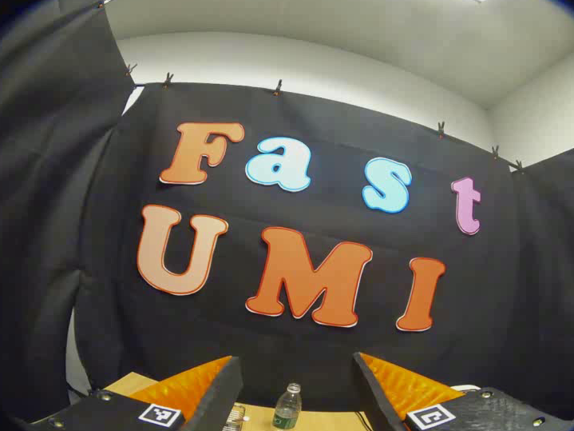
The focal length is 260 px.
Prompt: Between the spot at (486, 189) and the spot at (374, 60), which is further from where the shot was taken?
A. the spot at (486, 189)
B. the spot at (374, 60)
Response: B

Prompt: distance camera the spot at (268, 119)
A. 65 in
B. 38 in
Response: B

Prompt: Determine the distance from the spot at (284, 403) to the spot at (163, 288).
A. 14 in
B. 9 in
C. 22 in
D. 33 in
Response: C

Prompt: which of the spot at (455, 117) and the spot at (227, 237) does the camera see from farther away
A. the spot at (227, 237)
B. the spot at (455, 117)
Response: B

